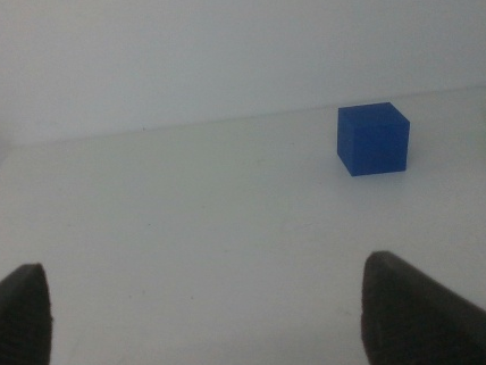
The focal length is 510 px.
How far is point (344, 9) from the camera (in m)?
0.60
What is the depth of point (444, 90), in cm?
65.4
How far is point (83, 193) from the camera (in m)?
0.54
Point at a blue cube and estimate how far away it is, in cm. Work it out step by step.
Location: (371, 124)
Edge pixels: (337, 142), (407, 135)
Span in pixels = √((407 − 337)² + (142 − 135)²) = 70 px
Actual span ≈ 6.6 cm
Depth = focal length × actual span ÷ span in pixels = 510 × 6.6 ÷ 70 = 48.1 cm
